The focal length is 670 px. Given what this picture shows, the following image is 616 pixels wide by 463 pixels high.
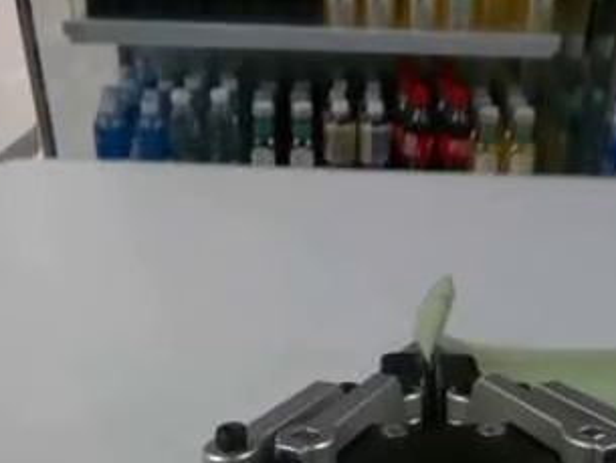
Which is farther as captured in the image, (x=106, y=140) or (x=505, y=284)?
(x=106, y=140)

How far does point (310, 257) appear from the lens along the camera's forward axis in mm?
360

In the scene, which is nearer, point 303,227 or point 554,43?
point 303,227

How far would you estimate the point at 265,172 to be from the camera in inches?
17.92

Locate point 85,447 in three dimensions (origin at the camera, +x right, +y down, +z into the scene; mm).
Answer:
(-78, 77, 252)

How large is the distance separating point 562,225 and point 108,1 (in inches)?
41.83

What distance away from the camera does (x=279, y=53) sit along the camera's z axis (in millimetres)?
1449

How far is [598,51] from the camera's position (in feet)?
3.505

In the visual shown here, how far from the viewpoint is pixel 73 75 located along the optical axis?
1.567 meters

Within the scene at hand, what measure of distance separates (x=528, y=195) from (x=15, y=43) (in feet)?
6.221

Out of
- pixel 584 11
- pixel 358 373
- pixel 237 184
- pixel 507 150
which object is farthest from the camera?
pixel 507 150

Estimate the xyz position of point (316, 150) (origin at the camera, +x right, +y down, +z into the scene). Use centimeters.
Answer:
(1.9, -16.0, 131.9)

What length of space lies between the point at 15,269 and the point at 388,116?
102.7 cm

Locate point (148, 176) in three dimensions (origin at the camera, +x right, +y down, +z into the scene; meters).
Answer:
(-0.103, -0.036, 0.453)

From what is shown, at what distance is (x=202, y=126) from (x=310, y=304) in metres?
1.026

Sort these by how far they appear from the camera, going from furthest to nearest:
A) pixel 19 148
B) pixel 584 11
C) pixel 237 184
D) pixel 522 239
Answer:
1. pixel 584 11
2. pixel 19 148
3. pixel 237 184
4. pixel 522 239

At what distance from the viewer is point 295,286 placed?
0.337 m

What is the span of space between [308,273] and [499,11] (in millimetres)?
992

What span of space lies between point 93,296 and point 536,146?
3.644 feet

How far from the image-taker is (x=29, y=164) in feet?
1.544

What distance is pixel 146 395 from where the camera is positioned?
274 mm

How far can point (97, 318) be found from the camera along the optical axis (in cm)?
31.9

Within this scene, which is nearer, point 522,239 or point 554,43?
point 522,239
